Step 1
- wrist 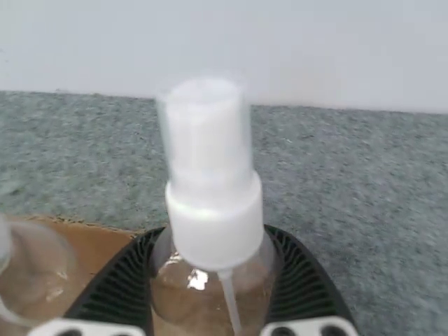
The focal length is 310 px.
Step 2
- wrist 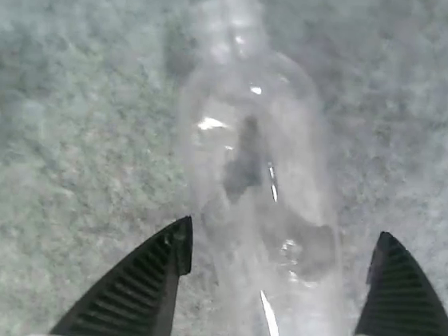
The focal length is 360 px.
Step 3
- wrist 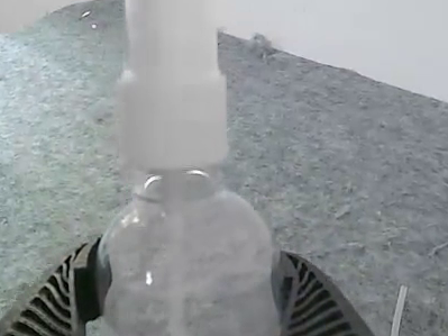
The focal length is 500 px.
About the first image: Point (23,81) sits 0.37 m from the camera.
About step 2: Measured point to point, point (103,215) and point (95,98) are 0.05 m apart.
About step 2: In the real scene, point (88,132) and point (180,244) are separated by 0.05 m, point to point.
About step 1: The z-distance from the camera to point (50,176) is 0.31 m.
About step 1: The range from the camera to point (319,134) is 0.35 m.
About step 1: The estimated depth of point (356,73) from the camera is 0.37 m.
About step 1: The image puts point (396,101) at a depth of 0.39 m.
